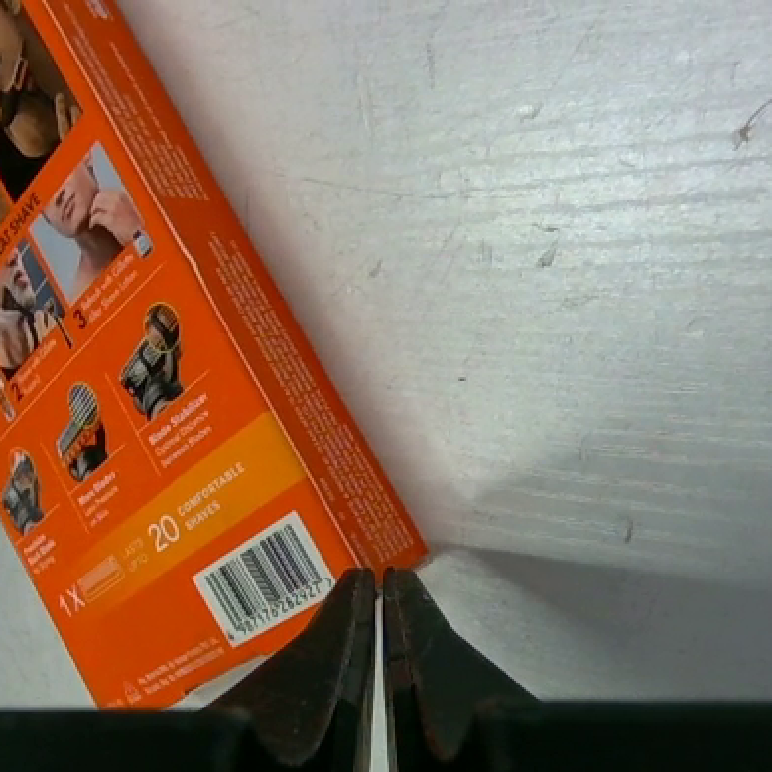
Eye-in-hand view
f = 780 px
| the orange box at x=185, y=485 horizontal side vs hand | left |
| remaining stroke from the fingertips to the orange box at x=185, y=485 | 2.4 centimetres |
